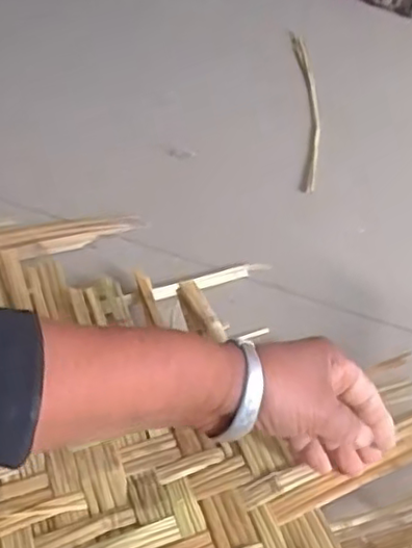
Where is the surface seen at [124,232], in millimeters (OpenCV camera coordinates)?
(-82, -40, 716)

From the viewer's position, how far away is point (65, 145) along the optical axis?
177.4 centimetres

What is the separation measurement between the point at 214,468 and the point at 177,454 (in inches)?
1.32

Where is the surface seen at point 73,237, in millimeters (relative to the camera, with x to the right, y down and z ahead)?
(-133, -34, 713)

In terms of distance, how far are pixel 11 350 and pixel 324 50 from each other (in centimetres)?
75.1

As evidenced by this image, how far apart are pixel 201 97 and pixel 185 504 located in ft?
3.369

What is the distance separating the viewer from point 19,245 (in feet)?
2.341

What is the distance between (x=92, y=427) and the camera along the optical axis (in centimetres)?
34.2

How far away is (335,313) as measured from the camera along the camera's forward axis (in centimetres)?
61.4

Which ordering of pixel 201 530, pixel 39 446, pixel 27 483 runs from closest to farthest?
pixel 39 446 < pixel 201 530 < pixel 27 483

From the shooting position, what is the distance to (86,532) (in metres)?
0.460

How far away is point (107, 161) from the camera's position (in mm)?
1795

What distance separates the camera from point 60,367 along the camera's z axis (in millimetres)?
327

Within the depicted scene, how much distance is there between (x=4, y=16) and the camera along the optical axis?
1.572m

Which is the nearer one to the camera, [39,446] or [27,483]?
[39,446]

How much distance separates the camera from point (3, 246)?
2.346ft

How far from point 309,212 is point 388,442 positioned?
34.0 cm

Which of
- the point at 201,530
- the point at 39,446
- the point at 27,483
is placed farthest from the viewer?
the point at 27,483

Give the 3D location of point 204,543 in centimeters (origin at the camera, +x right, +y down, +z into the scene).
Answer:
(-0.2, 18.2, 43.7)

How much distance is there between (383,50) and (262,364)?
0.686 meters

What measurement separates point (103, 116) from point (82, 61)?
0.120 m
